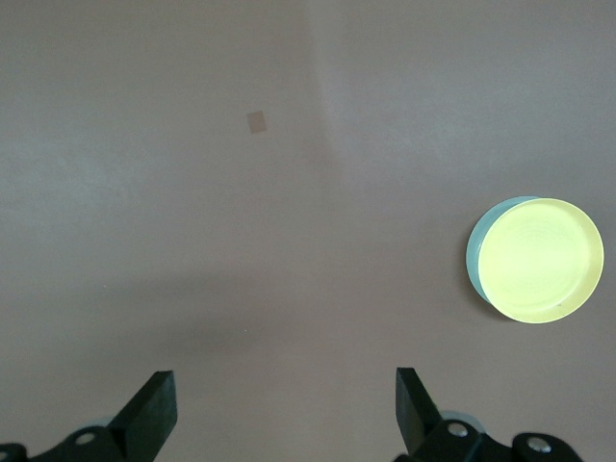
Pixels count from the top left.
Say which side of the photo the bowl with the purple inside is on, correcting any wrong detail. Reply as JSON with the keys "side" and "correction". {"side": "right", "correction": "The inside of the bowl is yellow, not purple."}
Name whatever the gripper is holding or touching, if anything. Nothing
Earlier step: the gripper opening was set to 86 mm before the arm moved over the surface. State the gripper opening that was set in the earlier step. 86 mm
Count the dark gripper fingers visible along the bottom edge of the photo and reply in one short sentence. There are two dark gripper fingers.
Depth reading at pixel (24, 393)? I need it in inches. 23.3 inches
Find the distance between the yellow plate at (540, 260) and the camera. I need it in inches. 21.7 inches
